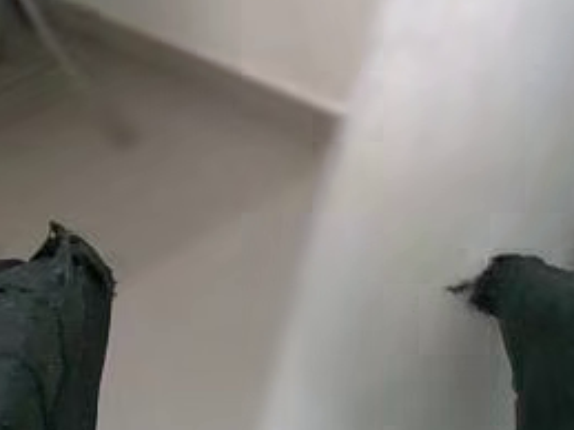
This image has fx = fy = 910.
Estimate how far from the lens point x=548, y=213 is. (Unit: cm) 12.6 centimetres
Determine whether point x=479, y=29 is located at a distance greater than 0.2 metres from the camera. No
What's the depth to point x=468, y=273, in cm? 12.4 centimetres
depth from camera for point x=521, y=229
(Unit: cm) 12.5 centimetres
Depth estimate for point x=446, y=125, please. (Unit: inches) 4.9 inches
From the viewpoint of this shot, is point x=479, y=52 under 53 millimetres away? No
